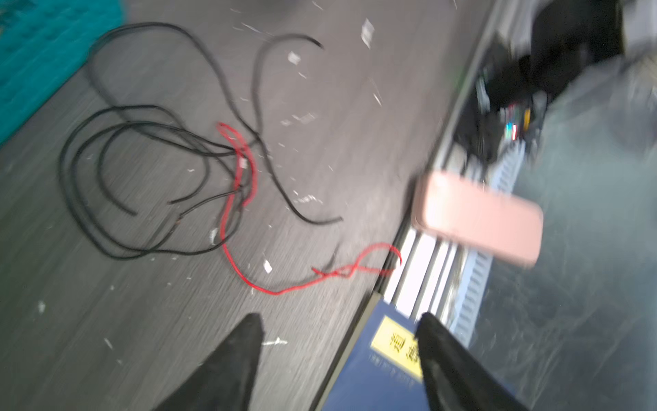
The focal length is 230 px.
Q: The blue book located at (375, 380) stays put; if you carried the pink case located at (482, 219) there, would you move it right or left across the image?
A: left
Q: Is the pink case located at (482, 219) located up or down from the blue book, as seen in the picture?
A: up
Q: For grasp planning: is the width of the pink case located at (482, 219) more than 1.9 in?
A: yes
